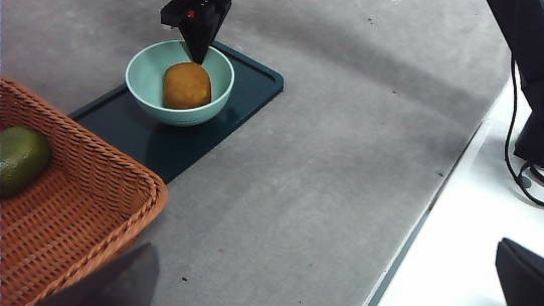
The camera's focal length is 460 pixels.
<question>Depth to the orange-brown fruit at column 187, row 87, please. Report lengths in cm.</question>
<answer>53.6 centimetres</answer>
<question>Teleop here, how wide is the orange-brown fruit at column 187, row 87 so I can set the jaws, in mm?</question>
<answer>54 millimetres</answer>
